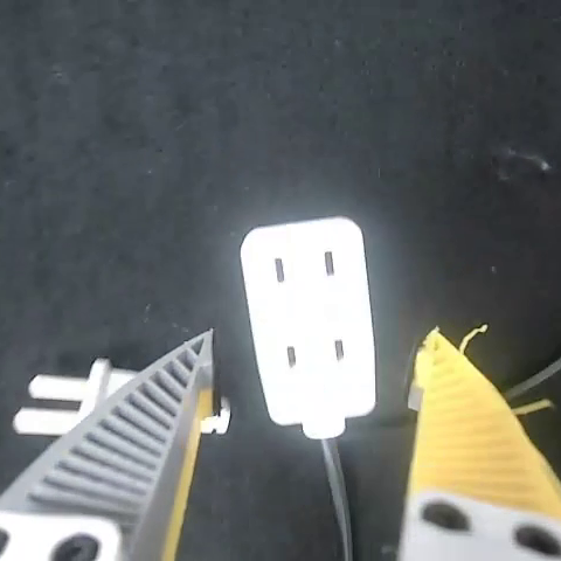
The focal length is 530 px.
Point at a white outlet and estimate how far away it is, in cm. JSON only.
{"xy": [304, 321], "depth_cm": 12.8}
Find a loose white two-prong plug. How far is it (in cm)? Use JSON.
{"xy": [92, 390], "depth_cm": 14.4}
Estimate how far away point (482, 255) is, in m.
0.142
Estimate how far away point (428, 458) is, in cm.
9.0
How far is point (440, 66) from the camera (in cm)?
13.7
